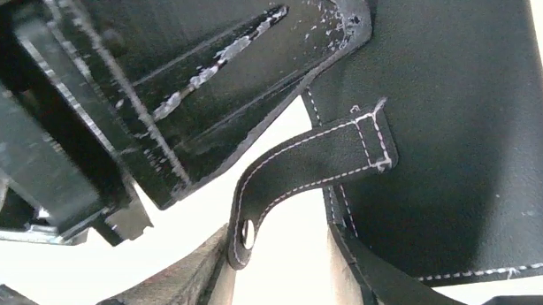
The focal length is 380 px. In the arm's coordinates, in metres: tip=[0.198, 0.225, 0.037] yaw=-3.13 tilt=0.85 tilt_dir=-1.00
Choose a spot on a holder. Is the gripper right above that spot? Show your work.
Holder: at (459, 131)
Where the gripper would land: (315, 214)
Error right in the image ≈ 0.059 m
Error up in the image ≈ 0.039 m
Image right, in the arm's axes = (cos(yaw), sin(yaw)) = (cos(-3.13), sin(-3.13)) = (-1.000, -0.012)
Image up, in the arm's axes = (-sin(yaw), cos(yaw)) = (0.012, -1.000)
Move = error right × image right + error up × image up = 0.059 × (-1.000, -0.012) + 0.039 × (0.012, -1.000) = (-0.059, -0.040) m
Target = tip + move = (0.198, 0.225) + (-0.059, -0.040) = (0.139, 0.185) m
Length of the move = √((-0.059)² + (-0.040)²) = 0.071 m
Lined up (within 0.02 m)? 0.071 ≥ 0.02, so no
